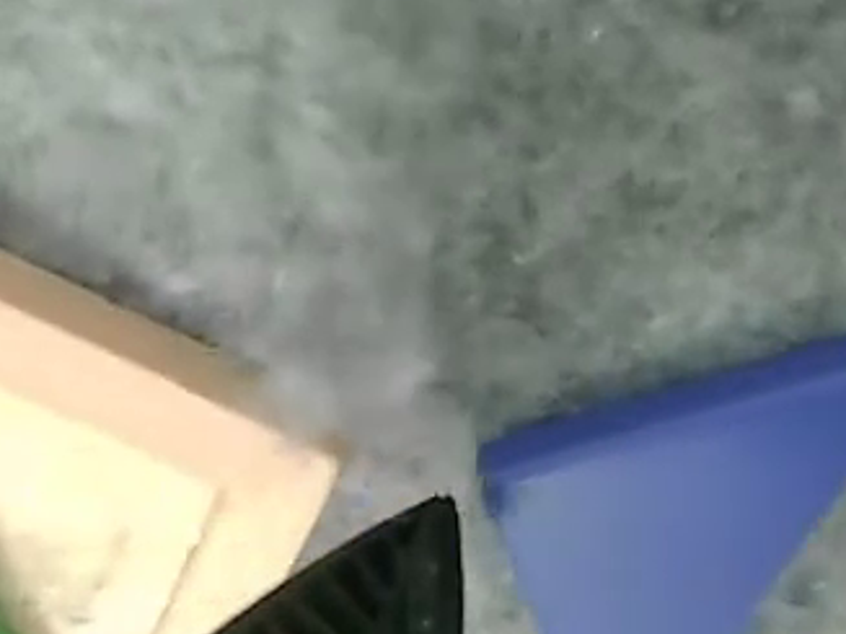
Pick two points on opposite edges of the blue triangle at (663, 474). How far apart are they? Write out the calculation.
True size ≈ 2.8 cm
Edges: (581, 412), (783, 565)
Apparent size = sqrt((783 - 581)^2 + (565 - 412)^2) = 253 px
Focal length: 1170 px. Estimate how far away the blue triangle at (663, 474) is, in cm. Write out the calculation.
Distance = focal length * true size / apparent size = 1170 * 2.8 / 253 = 12.9 cm
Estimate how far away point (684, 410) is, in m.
0.122
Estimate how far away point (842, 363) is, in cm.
12.0
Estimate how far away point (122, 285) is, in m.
0.124
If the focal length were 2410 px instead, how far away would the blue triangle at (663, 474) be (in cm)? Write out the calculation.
Distance = focal length * true size / apparent size = 2410 * 2.8 / 253 = 26.7 cm
